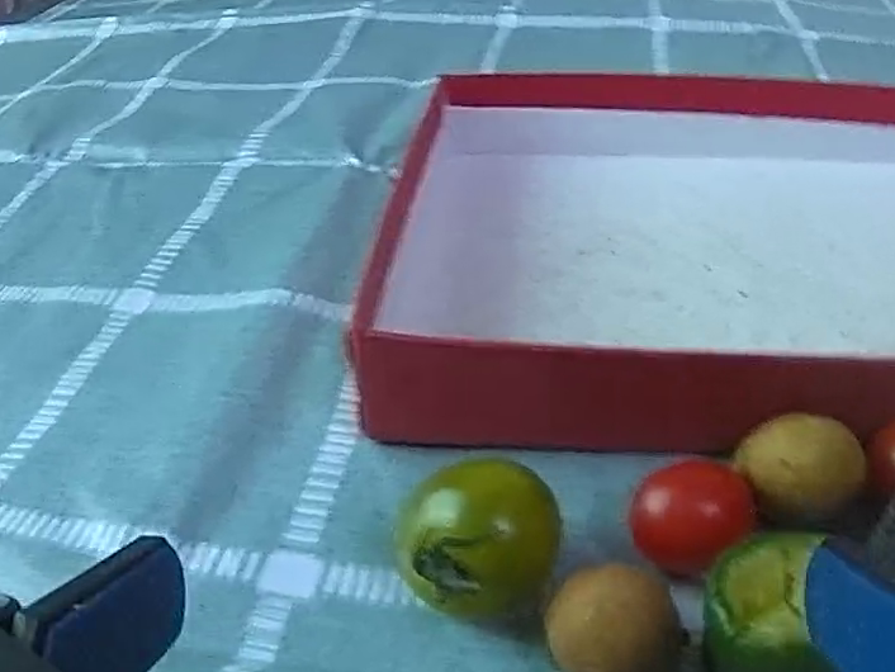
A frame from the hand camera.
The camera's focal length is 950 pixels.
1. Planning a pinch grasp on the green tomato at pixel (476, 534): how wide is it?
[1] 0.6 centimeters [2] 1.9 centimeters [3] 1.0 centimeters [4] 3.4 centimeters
[4]
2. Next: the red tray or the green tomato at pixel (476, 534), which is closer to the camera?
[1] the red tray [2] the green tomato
[2]
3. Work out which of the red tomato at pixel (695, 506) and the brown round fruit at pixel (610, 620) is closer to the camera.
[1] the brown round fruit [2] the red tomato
[1]
